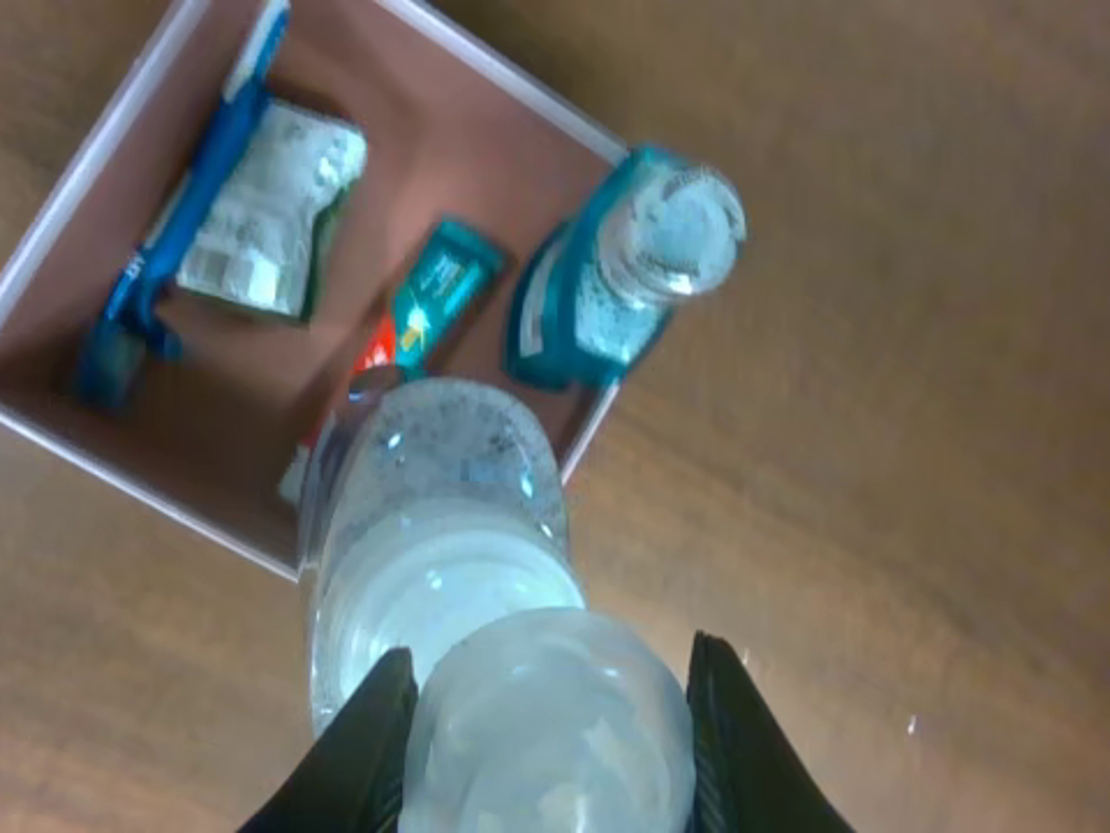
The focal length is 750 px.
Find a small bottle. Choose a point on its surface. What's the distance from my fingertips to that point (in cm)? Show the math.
Where the fingertips would meet: pixel (507, 690), depth ~ 9.5 cm
Small bottle: pixel (641, 253), depth ~ 18.9 cm
Forward = object depth - fingertip depth = 18.9 - 9.5 = 9.4 cm
Right of the fingertips ~ 3.4 cm
Down from the fingertips ~ -7.5 cm
Total distance = sqrt(forward**2 + right**2 + down**2) = sqrt(9.4**2 + 3.4**2 + (-7.5)**2) = 12.5 cm
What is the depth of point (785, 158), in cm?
38.6
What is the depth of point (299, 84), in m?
0.340
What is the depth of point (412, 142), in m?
0.350
